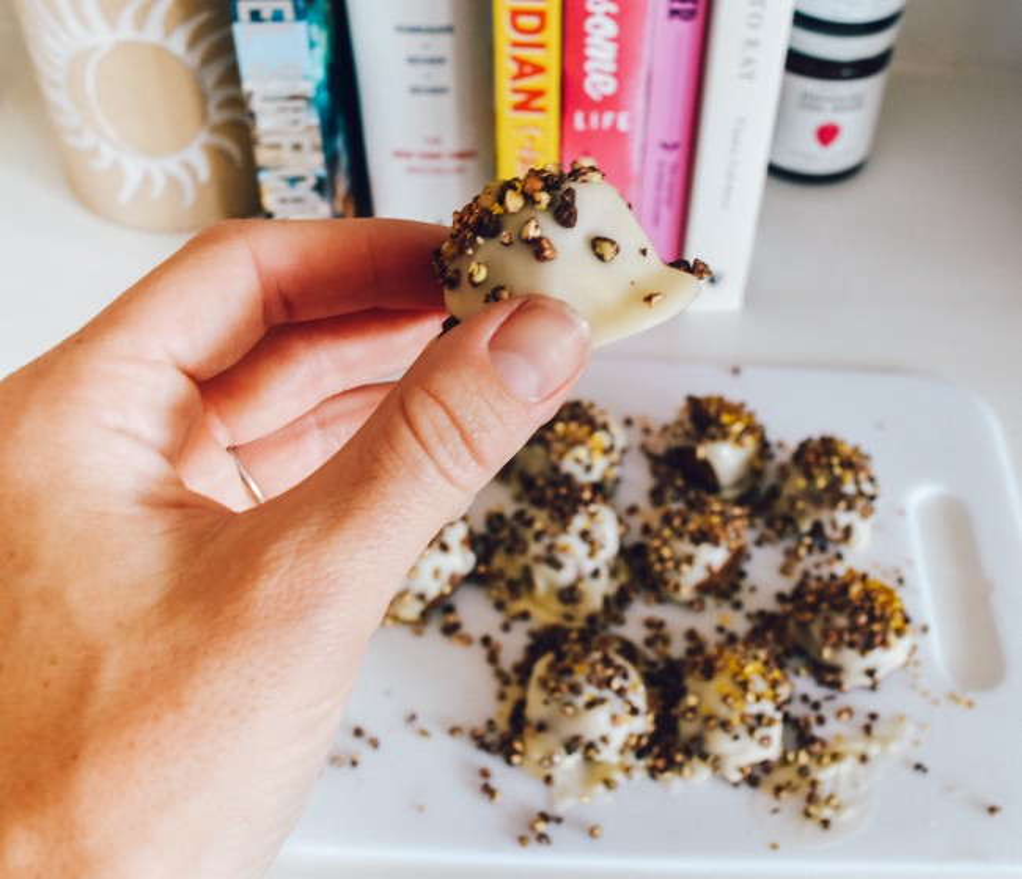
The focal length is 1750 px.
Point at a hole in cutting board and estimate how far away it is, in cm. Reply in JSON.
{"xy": [956, 592], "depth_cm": 70.7}
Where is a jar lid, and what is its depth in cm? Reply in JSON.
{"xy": [843, 43], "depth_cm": 76.1}
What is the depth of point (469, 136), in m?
0.75
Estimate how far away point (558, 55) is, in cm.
71.0
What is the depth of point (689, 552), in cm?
69.0
